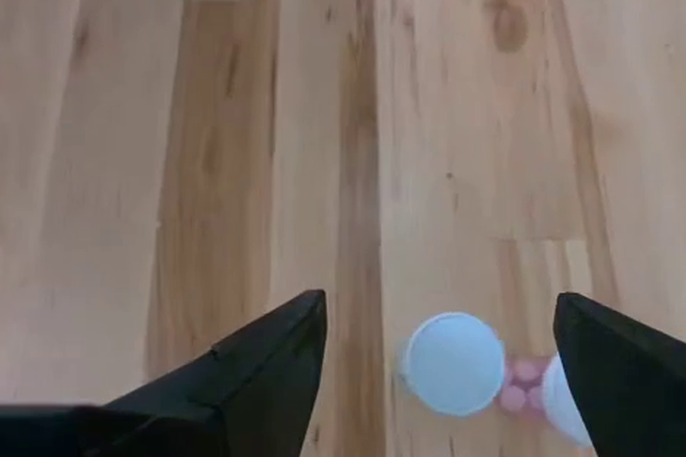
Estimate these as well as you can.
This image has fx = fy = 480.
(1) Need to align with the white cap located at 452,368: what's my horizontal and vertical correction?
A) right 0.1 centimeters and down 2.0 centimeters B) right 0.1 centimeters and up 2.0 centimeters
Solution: A)
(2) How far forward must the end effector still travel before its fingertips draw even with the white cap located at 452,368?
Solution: 0.7 centimeters
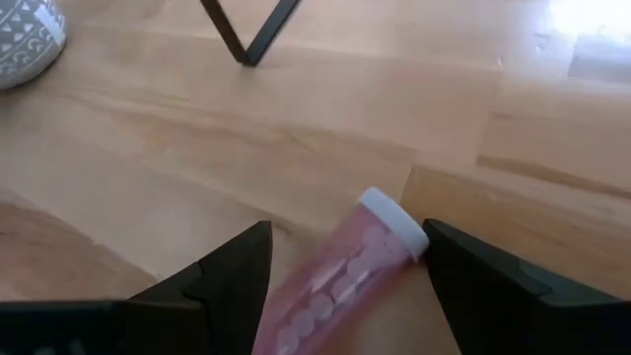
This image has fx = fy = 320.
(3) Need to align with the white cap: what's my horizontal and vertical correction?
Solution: Right 1.8 centimeters and up 0.1 centimeters
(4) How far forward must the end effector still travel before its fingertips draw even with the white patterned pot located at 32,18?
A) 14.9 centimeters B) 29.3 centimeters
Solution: A)
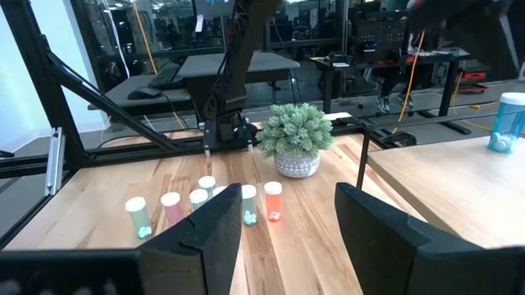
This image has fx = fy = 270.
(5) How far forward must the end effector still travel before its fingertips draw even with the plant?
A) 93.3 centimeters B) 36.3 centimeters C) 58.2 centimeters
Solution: B)
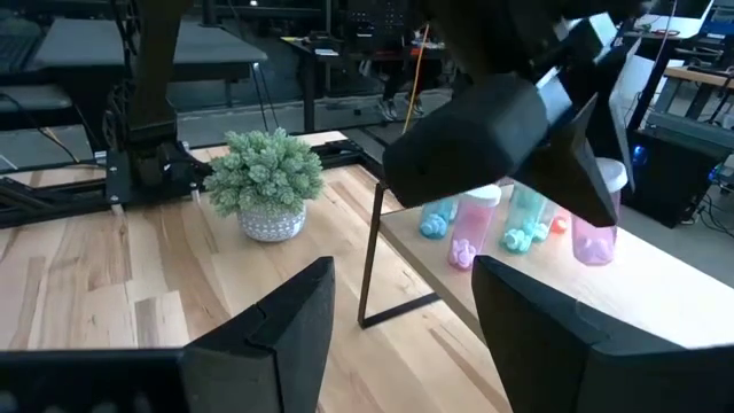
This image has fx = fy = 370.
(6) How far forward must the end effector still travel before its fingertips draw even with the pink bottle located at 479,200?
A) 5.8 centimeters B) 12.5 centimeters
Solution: B)
